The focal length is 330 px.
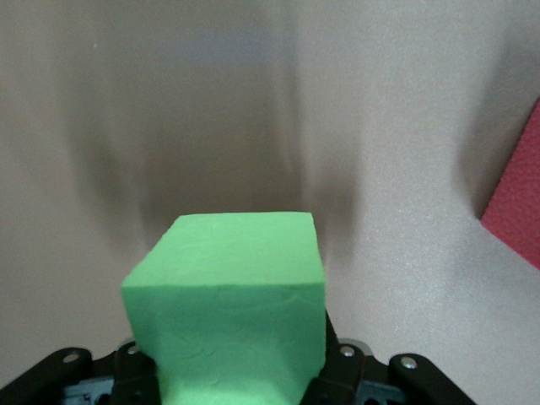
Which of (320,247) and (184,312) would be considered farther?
(320,247)

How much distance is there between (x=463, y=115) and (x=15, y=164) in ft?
0.765

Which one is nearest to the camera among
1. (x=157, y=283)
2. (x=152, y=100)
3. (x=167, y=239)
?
(x=157, y=283)

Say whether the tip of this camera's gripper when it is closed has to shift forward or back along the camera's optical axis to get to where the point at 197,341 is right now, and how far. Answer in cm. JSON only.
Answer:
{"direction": "back", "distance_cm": 6.6}

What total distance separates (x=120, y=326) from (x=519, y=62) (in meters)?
0.250

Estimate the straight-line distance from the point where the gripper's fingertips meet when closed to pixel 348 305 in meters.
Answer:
0.053

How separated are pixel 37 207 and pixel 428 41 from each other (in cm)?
22.1

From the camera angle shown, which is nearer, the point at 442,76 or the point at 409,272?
the point at 442,76

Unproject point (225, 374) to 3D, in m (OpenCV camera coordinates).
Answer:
(-0.015, 0.053, 0.102)

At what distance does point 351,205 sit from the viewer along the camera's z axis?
160 millimetres

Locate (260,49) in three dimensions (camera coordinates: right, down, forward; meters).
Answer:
(-0.006, -0.071, 0.147)

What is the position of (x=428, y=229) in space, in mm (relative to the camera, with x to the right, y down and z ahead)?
(75, 11, 157)

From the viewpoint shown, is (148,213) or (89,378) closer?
(89,378)

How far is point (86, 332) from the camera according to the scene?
8.32 inches

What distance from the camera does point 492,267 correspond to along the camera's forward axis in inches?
6.15

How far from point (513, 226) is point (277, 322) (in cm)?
10.2

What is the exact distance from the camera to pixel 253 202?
16.8 centimetres

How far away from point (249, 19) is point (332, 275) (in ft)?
0.423

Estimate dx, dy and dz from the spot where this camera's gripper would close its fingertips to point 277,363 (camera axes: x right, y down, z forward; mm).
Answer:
(12, -14, -65)

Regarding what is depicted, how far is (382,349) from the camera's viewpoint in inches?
7.05

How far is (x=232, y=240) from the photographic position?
0.392 feet

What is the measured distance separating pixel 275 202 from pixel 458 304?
0.347 ft

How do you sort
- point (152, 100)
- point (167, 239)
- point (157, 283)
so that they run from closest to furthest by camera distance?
1. point (157, 283)
2. point (167, 239)
3. point (152, 100)

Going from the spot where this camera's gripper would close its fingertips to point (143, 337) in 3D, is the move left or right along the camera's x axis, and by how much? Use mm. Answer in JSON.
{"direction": "left", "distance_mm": 29}

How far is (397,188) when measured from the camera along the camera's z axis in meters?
0.154

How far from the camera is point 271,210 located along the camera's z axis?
0.167m

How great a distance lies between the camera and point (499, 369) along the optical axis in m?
0.171
